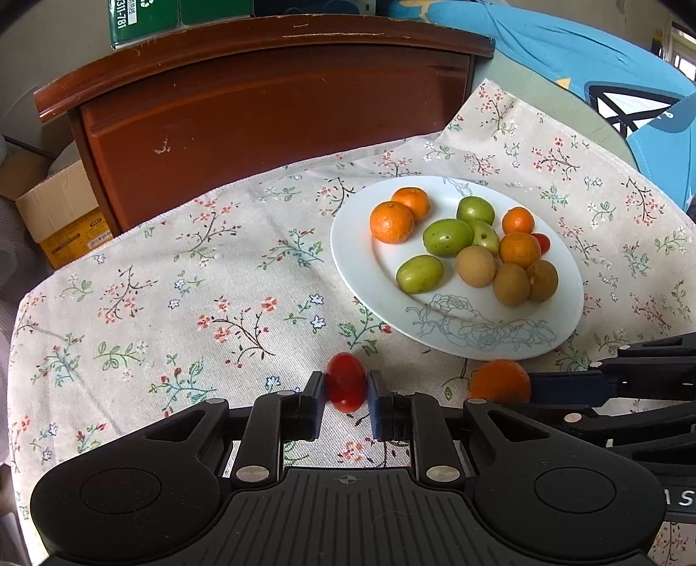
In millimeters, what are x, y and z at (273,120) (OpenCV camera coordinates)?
(-70, -169, 265)

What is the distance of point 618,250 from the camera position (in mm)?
266

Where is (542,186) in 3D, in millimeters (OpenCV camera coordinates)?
(236, -139, 329)

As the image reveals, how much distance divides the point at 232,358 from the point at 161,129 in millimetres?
200

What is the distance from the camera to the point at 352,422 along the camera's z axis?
15.7 cm

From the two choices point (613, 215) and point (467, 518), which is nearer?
point (467, 518)

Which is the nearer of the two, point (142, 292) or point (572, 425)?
point (572, 425)

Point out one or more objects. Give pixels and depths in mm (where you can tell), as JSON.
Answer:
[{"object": "cardboard box", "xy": [60, 217]}, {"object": "brown wooden cabinet", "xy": [270, 113], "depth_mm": 259}, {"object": "floral tablecloth", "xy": [173, 283], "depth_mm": 217}, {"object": "blue cushion", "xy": [587, 87], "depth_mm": 225}, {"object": "red cherry tomato", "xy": [345, 387], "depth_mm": 148}, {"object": "white plate", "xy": [360, 257], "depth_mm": 224}]

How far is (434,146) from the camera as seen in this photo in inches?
13.98

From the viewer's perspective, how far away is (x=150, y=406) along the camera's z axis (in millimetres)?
156

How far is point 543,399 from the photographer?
0.14 metres

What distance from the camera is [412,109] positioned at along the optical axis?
336mm

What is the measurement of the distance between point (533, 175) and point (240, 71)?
0.34 meters

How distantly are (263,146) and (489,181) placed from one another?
246 mm

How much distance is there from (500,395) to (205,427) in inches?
5.06

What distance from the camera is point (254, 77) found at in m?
0.22

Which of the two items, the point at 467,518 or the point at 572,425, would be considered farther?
the point at 572,425

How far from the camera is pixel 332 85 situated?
0.876 feet
